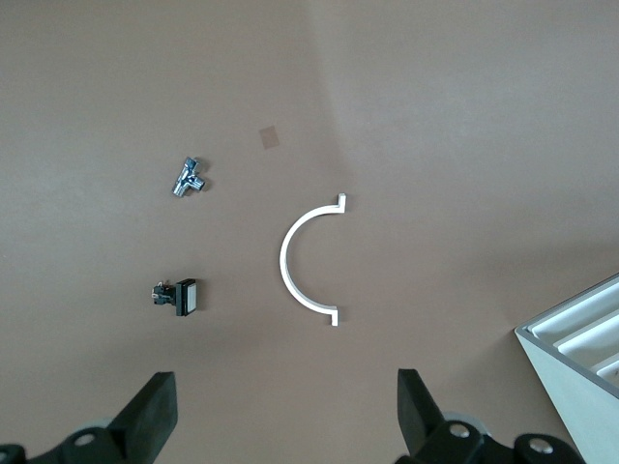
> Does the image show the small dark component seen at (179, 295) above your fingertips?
yes
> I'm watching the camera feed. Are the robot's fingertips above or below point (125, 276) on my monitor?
below
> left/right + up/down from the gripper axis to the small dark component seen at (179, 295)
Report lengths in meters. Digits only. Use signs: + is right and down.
-0.186, 0.058
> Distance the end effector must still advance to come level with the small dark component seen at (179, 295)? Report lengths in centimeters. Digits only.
38.0
